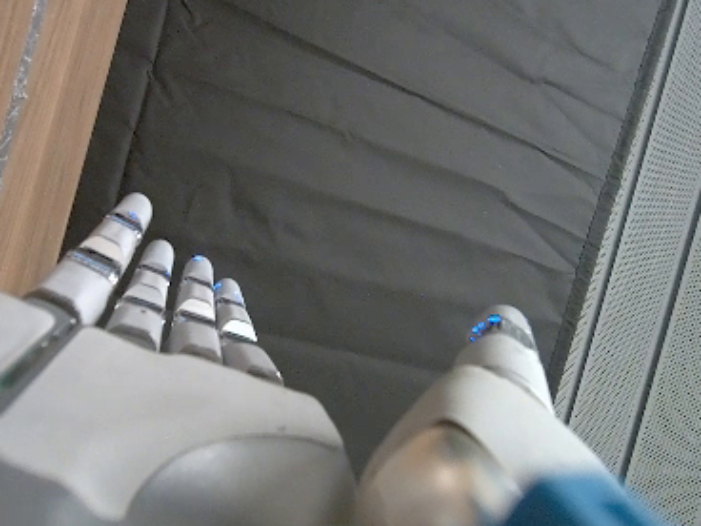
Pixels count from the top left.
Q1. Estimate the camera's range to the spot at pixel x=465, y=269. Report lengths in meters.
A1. approx. 0.727m

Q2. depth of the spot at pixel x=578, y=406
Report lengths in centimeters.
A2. approx. 159.0cm

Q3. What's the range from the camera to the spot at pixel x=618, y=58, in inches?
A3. approx. 31.8in

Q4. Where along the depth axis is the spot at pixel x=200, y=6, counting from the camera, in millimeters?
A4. approx. 527mm

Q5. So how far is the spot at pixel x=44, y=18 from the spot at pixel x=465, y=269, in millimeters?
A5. approx. 629mm

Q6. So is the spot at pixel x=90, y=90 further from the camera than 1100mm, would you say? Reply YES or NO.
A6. NO

